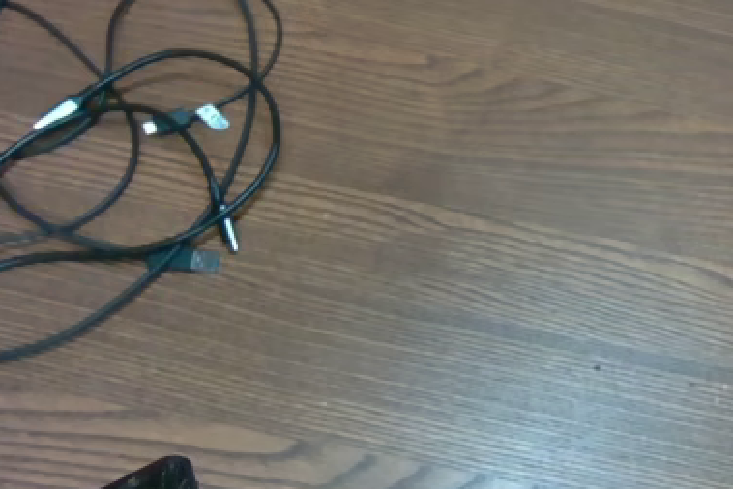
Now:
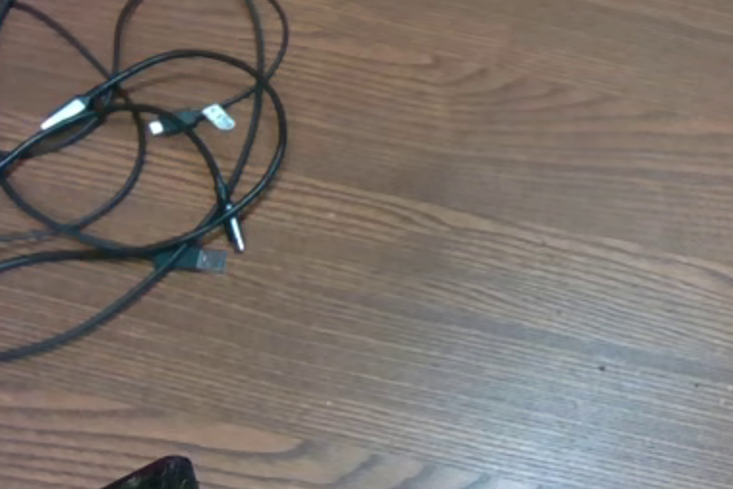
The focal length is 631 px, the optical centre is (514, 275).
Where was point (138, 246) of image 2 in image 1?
[131, 247]
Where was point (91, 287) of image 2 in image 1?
[85, 287]
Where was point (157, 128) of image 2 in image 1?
[151, 128]
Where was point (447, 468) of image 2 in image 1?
[443, 468]
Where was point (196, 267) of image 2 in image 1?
[190, 268]
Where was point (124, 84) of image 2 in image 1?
[117, 84]
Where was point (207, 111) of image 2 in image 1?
[201, 111]
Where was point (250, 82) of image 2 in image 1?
[244, 82]
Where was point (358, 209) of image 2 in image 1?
[353, 209]
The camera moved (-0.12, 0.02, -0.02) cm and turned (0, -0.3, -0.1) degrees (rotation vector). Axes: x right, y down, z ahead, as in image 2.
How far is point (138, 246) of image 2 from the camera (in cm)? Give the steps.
In image 1: (131, 247)
Lens distortion: small
With the camera's turn undone = (131, 247) rotated by (0, 0.3, 0.1) degrees = (136, 246)
Shift in x = 136 - 138 = -2 px, too small to triangulate
Estimated depth: about 37.6 cm
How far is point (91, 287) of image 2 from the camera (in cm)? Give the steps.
In image 1: (85, 287)
Lens distortion: small
With the camera's turn undone = (85, 287) rotated by (0, 0.3, 0.1) degrees = (90, 286)
Shift in x = 90 - 91 = -1 px, too small to triangulate
Estimated depth: about 36.3 cm
